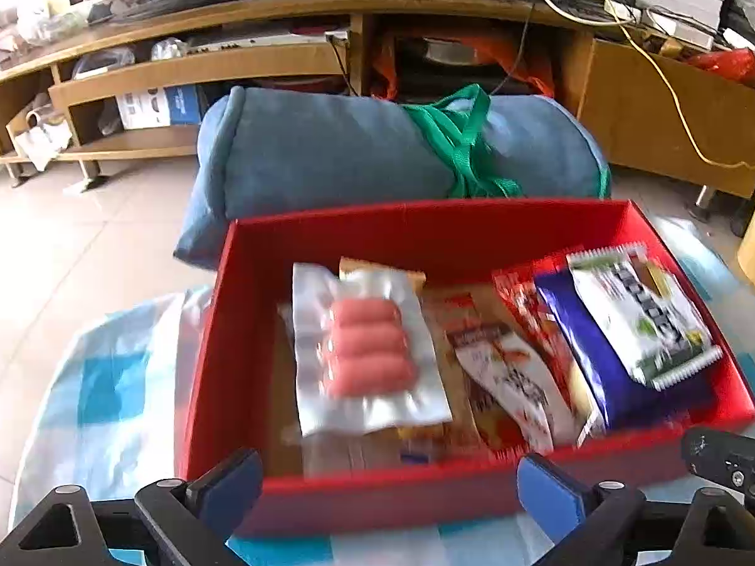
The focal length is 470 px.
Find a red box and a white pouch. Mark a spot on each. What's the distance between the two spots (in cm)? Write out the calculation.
Red box: pixel (458, 240), depth ≈ 30.8 cm
White pouch: pixel (423, 404), depth ≈ 21.5 cm
Difference across the image ≈ 10.3 cm
Depth difference = 30.8 − 21.5 = 9.3 cm
Total distance = √(difference across the image² + depth difference²) = √(10.3² + 9.3²) = 13.9 cm
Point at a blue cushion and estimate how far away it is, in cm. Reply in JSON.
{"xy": [273, 150], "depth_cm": 30.0}
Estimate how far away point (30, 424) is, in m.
0.550
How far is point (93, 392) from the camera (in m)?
0.278
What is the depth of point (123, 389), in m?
0.282
